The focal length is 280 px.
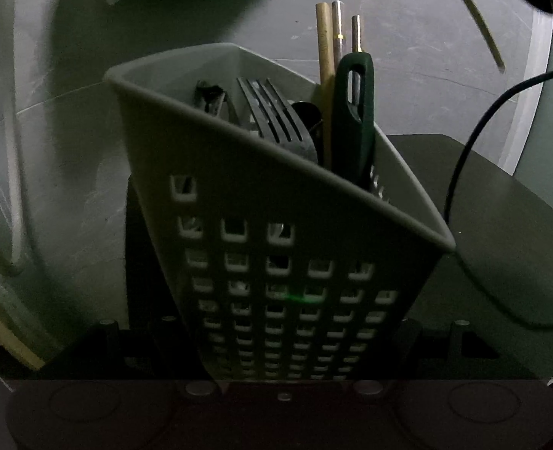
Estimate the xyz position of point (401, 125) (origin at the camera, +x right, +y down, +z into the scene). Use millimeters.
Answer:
(249, -203, 515)

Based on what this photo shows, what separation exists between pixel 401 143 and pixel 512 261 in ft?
1.037

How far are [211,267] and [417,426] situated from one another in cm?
5.8

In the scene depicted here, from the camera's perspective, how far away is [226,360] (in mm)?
92

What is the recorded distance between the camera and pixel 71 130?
29.8 cm

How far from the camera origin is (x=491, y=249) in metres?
0.273

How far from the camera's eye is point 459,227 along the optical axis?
0.991 ft

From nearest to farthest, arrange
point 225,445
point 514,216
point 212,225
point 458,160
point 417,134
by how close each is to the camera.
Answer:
point 225,445 → point 212,225 → point 514,216 → point 458,160 → point 417,134

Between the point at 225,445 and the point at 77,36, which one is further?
the point at 77,36

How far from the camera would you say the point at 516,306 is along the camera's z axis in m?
0.206

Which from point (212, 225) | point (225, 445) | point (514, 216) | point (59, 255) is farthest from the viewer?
point (59, 255)

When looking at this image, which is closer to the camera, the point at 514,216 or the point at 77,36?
the point at 77,36

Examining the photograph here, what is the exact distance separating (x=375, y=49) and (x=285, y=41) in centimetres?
16.5

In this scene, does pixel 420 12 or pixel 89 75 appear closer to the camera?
pixel 89 75

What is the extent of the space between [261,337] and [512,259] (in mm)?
340

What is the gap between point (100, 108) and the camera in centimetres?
30.1

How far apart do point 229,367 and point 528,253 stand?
1.278ft

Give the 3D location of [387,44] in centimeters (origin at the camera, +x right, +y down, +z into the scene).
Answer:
(18.7, -31.3, 39.6)

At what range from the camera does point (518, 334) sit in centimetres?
18.1

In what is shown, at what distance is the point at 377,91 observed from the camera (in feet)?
1.474

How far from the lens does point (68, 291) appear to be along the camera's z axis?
441 millimetres

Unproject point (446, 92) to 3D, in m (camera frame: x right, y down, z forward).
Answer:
(0.374, -0.299, 0.505)

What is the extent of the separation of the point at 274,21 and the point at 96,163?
315mm
